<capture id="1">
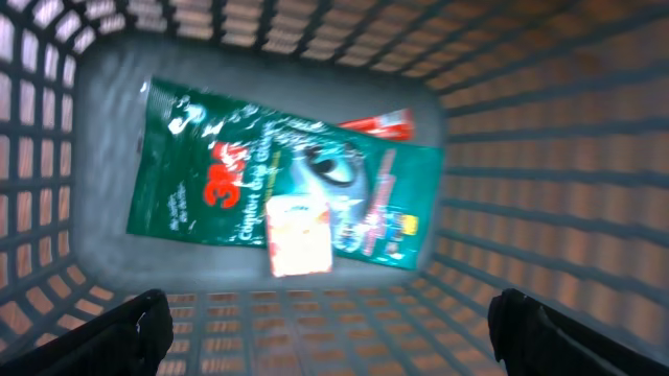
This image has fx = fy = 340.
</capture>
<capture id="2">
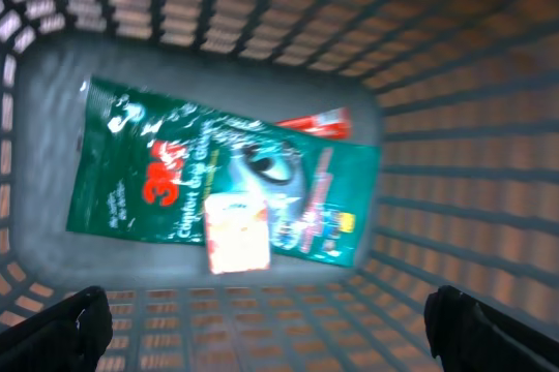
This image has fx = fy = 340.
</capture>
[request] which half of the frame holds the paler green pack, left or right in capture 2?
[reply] left
